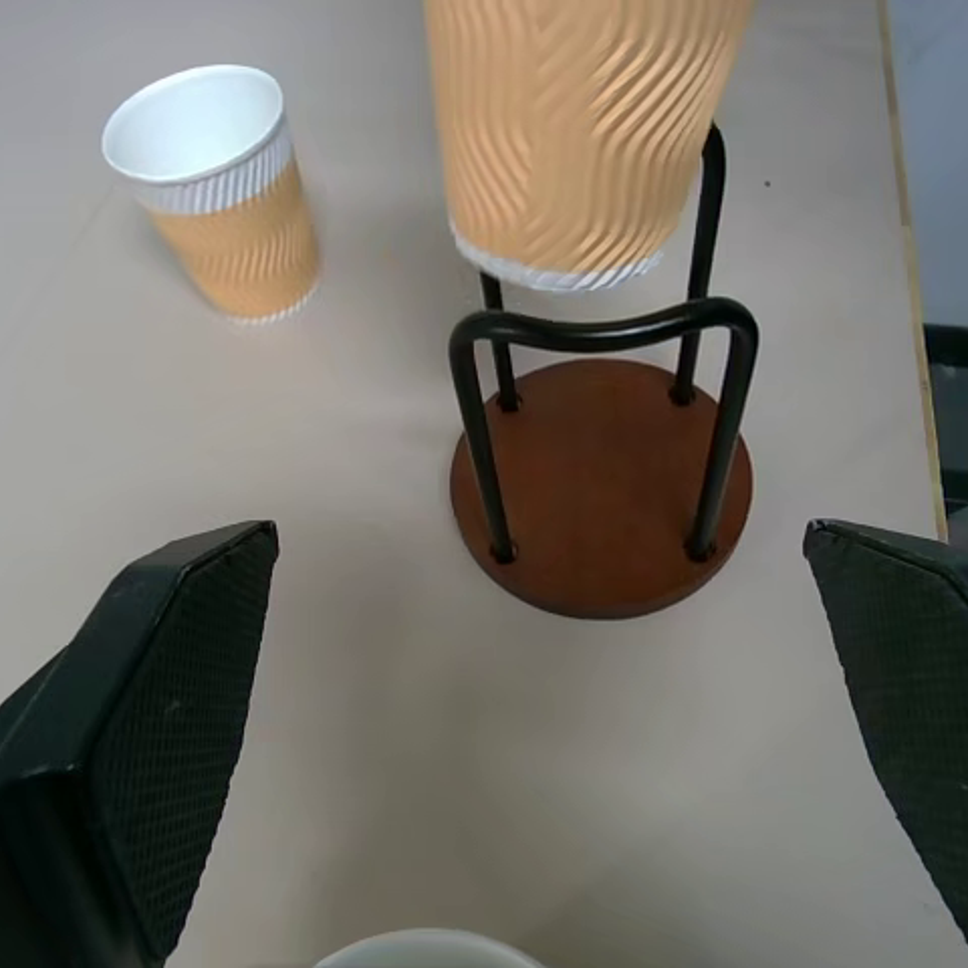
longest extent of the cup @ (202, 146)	0.099 meters
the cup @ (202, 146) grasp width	0.058 meters
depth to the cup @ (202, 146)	0.326 meters
